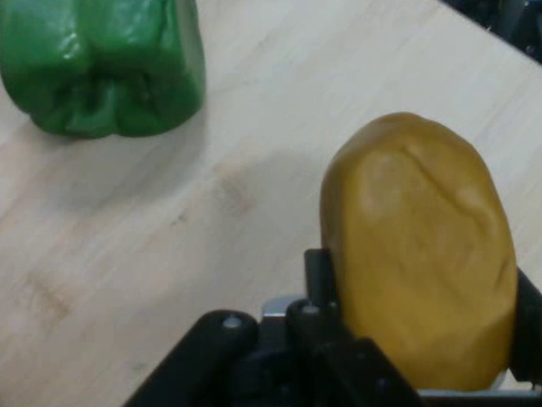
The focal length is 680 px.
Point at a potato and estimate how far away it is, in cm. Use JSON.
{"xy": [421, 247], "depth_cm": 15.0}
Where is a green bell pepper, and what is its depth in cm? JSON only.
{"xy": [100, 15], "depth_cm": 22.5}
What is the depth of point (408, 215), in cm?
15.3
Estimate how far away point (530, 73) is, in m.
0.281
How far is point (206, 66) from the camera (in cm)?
28.5
